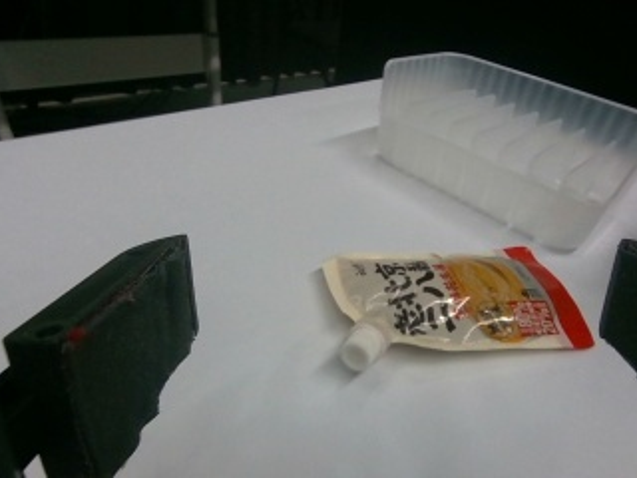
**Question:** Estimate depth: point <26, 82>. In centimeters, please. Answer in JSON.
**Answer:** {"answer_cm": 149.3}

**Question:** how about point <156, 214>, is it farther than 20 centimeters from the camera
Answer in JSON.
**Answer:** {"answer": true}

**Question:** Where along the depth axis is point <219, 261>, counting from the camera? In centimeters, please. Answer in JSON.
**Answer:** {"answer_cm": 29.5}

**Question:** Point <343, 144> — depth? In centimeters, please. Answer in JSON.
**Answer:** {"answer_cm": 46.3}

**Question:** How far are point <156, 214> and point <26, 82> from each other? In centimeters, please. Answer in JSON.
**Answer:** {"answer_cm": 150.6}

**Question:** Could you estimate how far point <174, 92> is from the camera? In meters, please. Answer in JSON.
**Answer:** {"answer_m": 2.283}

